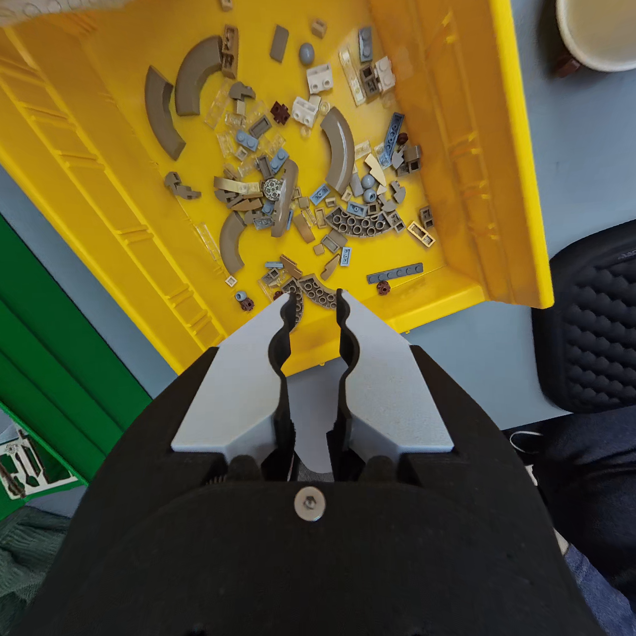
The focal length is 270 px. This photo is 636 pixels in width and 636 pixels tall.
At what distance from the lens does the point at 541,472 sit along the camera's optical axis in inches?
15.68

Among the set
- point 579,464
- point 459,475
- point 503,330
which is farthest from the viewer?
point 579,464

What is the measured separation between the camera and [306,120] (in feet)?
0.610

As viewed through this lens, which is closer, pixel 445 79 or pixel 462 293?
pixel 445 79

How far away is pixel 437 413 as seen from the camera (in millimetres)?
71

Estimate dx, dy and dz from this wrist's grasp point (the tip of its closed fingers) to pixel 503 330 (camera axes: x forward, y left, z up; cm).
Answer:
(10.2, -17.8, -2.6)

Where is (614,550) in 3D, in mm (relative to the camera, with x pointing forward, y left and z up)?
(260, -289, -227)

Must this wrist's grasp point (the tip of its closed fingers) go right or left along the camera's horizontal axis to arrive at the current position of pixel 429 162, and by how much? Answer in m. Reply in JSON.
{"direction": "right", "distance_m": 0.076}

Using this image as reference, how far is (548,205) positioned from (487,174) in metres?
0.121

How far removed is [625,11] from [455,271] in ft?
0.482

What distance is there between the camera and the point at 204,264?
22.6 cm

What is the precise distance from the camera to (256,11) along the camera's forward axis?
17.0 centimetres

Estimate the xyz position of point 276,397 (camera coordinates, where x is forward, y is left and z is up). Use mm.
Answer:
(76, 12, -23)

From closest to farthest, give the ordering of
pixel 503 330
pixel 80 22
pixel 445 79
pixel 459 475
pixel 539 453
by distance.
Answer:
1. pixel 459 475
2. pixel 445 79
3. pixel 80 22
4. pixel 503 330
5. pixel 539 453

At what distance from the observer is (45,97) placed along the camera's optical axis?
150mm

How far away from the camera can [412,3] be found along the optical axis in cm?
13.0

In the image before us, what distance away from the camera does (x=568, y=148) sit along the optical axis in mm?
192

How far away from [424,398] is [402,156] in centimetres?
18.8

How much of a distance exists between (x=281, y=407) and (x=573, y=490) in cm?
44.6

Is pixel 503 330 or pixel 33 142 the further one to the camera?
pixel 503 330

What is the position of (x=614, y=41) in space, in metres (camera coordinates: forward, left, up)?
(0.145, -0.161, 0.150)

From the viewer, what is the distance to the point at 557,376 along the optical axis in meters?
0.254

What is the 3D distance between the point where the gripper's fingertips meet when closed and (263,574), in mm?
124

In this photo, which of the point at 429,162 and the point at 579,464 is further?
the point at 579,464

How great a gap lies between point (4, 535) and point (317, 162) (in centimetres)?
64.2

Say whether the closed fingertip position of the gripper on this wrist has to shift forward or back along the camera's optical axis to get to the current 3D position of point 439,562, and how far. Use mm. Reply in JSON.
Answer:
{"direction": "back", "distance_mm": 110}

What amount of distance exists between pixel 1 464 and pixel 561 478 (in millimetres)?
681
